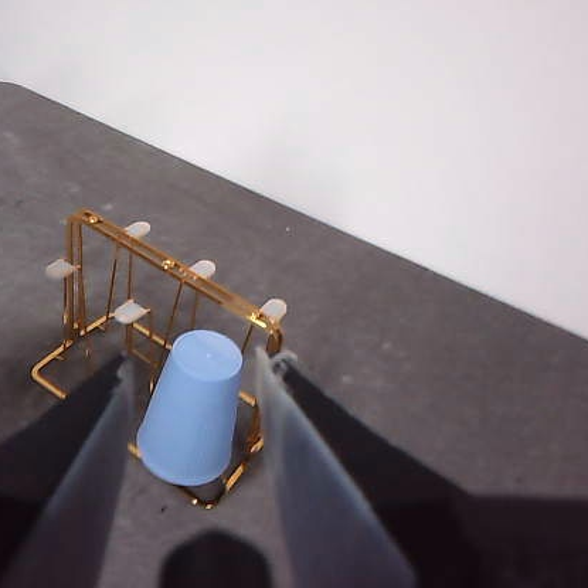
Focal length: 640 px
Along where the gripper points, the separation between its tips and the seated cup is 0.29 m.
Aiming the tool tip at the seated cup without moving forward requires 0.01 m left and 0.21 m down.
